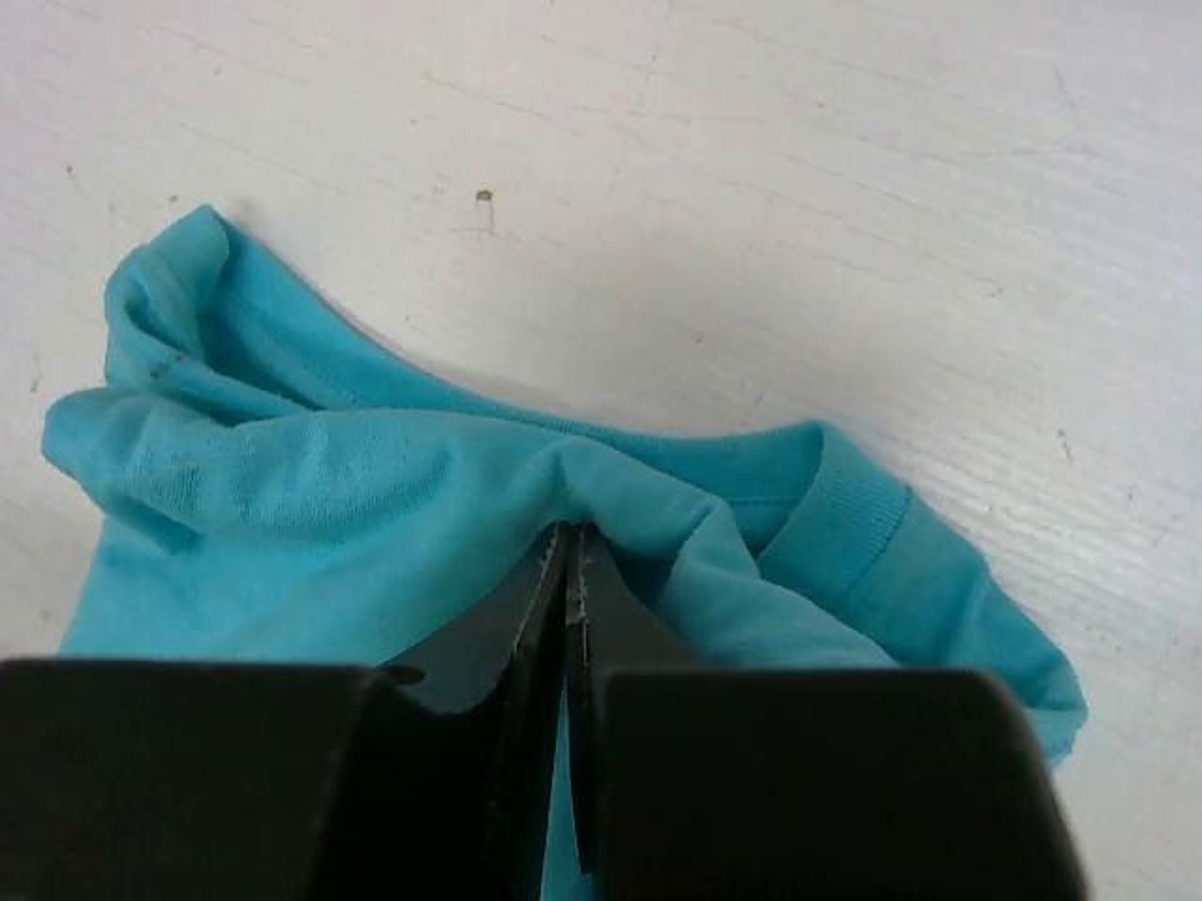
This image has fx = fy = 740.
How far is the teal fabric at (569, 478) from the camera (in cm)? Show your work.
Physical size ≈ 18.8 cm
Edges: (47, 421), (939, 520)
Size in the image = √((939 - 47)² + (520 - 421)²) = 897 px
Depth = focal length · physical size / size in the image = 740 · 18.8 / 897 = 15.5 cm
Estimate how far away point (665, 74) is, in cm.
15.5
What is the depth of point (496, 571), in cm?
15.0
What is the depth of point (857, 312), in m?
0.144
